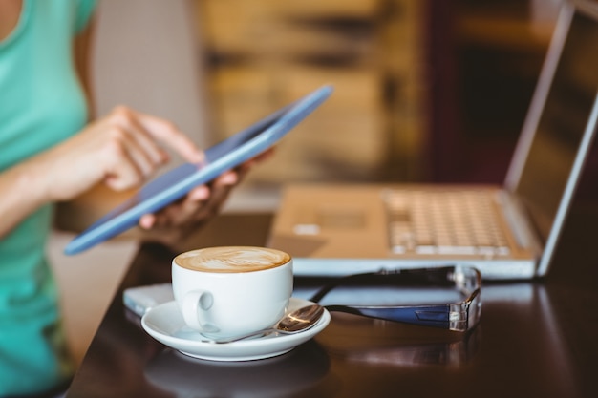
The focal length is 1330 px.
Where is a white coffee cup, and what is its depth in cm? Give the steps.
Location: (232, 288)
Opposite edges: (173, 292), (291, 284)
Apparent span = sqrt((291 - 173)^2 + (292 - 284)^2) = 118 px
True span ≈ 8.6 cm
Distance = focal length * true span / apparent span = 1330 * 8.6 / 118 = 96.9 cm
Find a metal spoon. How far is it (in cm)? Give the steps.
Location: (284, 324)
Opposite edges: (202, 342), (323, 312)
Apparent span = sqrt((323 - 202)^2 + (342 - 312)^2) = 125 px
True span ≈ 9.5 cm
Distance = focal length * true span / apparent span = 1330 * 9.5 / 125 = 101.1 cm
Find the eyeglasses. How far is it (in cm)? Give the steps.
Location: (419, 313)
Opposite edges: (316, 294), (480, 300)
Apparent span = sqrt((480 - 316)^2 + (300 - 294)^2) = 164 px
True span ≈ 13.1 cm
Distance = focal length * true span / apparent span = 1330 * 13.1 / 164 = 106.2 cm
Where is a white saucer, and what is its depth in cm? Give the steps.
Location: (243, 349)
Opposite edges: (145, 330), (321, 330)
Apparent span = 321 - 145 = 176 px
True span ≈ 13.0 cm
Distance = focal length * true span / apparent span = 1330 * 13.0 / 176 = 98.2 cm
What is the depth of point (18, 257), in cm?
152.2
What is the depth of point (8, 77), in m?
1.506
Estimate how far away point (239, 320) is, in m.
0.960
